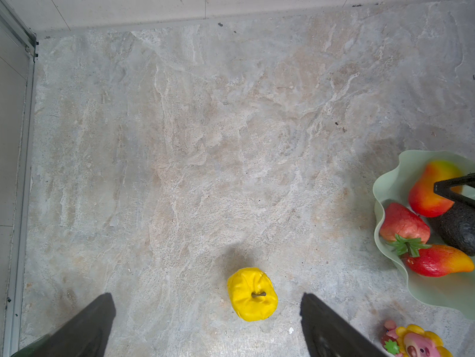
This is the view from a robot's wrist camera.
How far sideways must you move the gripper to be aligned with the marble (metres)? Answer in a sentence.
The left/right displacement of the marble relative to the tool tip is 0.018 meters right.
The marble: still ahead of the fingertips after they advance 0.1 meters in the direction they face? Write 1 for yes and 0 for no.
1
